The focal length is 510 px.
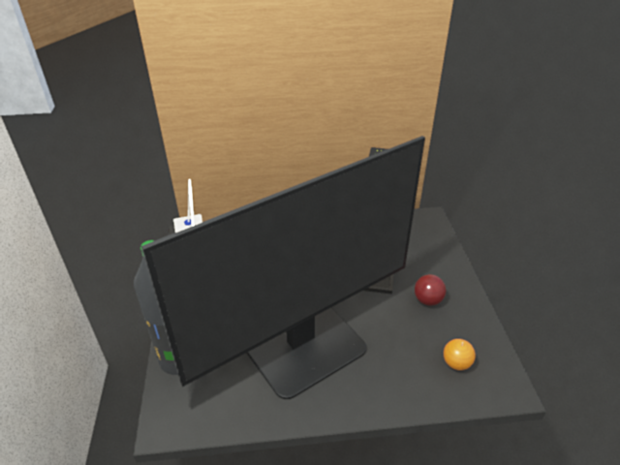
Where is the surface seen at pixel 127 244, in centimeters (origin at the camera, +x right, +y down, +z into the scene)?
(-80.8, 5.4, 227.1)

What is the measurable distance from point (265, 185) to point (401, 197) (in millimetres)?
696

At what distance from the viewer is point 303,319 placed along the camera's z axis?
3.350 feet

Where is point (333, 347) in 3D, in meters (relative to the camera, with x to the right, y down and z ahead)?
(0.050, 0.242, 1.082)

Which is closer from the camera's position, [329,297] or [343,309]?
[329,297]

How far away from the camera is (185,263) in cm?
76.1

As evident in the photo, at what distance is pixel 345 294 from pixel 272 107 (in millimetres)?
637

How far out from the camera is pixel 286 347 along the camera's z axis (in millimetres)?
1083

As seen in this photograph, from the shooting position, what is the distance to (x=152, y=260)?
2.371 feet

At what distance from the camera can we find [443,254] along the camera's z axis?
4.323 ft

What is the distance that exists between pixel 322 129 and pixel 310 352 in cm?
69.9

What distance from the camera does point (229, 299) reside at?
860mm

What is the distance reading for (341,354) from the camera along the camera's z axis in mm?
1069

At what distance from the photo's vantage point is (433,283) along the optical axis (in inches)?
45.01

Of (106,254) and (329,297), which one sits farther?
(106,254)

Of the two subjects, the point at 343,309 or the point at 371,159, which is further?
the point at 343,309

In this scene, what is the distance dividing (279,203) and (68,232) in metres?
1.86
